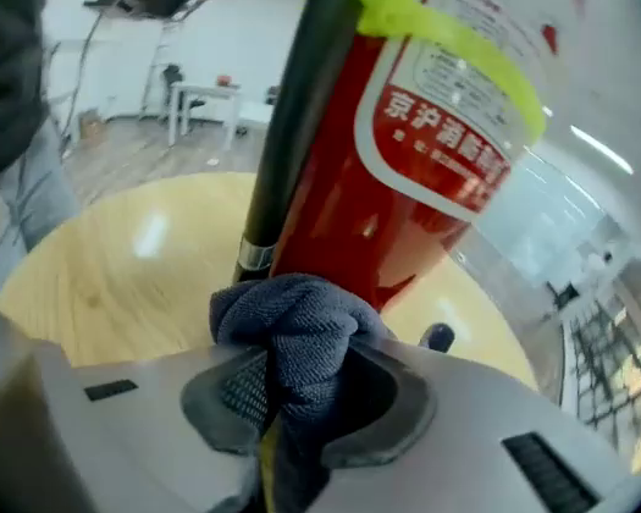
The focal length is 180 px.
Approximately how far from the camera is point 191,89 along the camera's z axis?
1305 millimetres

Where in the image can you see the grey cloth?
(291,327)

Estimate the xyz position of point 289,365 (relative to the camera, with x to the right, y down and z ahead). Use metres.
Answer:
(-0.013, 0.048, 0.074)

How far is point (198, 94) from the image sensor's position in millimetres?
1389

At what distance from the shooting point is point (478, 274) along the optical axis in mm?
2092

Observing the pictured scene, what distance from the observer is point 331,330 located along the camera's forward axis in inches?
3.12

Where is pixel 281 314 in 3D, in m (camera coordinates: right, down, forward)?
(-0.017, 0.026, 0.081)

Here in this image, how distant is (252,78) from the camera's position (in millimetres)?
2451

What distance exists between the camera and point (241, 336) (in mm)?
83

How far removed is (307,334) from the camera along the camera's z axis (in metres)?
0.08

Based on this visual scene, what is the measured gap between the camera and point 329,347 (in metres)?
0.08
